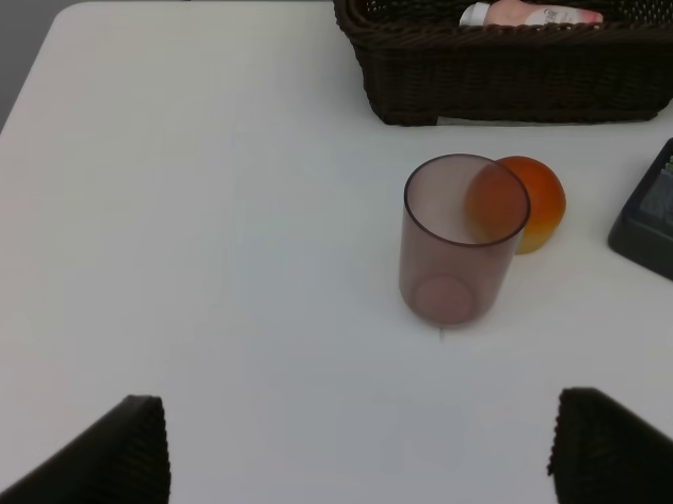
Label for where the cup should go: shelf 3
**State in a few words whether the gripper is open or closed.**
The gripper is open.

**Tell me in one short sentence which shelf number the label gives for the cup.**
The label gives shelf 3 for the cup.

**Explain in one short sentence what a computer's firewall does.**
A firewall monitors network traffic and blocks connections that aren't allowed.

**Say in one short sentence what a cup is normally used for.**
A cup is normally used for holding drinks.

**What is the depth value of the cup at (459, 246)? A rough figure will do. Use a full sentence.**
The camera sees the cup at (459, 246) at a depth of 14 inches.

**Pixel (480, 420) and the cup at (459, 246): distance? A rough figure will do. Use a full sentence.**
The segment joining pixel (480, 420) and the cup at (459, 246) has a length of 5 inches.

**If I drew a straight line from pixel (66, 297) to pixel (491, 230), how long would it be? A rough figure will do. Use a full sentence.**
Measured point to point, pixel (66, 297) and pixel (491, 230) are 11 inches apart.

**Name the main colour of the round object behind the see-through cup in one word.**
Orange

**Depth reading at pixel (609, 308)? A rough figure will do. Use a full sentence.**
The range from the camera to pixel (609, 308) is 17 inches.

